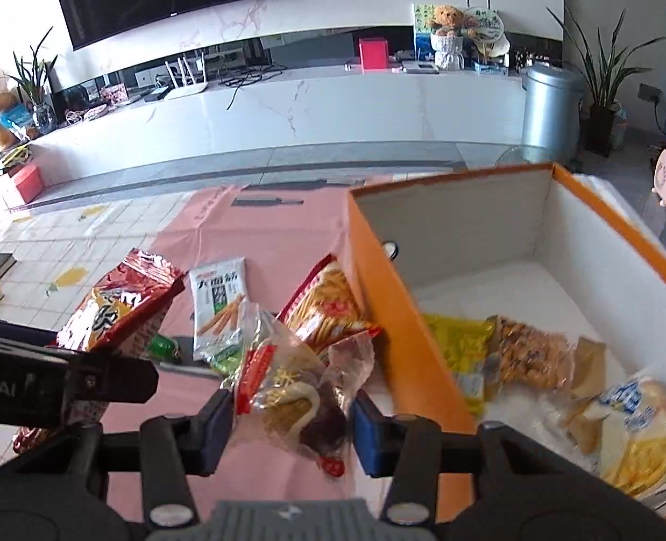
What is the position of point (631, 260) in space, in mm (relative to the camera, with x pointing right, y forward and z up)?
(245, 264, 14)

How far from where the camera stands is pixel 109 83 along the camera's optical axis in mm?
1771

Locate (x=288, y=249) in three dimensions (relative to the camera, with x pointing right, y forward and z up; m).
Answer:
(-0.050, 0.448, 0.024)

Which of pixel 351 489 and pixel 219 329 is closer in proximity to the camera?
pixel 351 489

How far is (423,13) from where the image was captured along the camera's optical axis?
4.899 ft

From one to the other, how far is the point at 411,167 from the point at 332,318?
1.305 meters

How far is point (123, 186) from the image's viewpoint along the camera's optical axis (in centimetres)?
164.6

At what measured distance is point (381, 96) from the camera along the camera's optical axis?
5.124 ft

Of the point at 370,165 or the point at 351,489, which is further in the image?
the point at 370,165

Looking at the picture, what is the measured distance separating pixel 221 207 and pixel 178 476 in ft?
1.649

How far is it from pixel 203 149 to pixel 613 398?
181.6cm

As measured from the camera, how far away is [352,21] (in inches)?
61.36

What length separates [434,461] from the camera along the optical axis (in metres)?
0.074

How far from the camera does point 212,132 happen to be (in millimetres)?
1682

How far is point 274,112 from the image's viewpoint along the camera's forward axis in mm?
1622

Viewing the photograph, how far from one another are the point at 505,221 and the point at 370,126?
4.571 ft

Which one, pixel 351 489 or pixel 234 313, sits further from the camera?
pixel 234 313
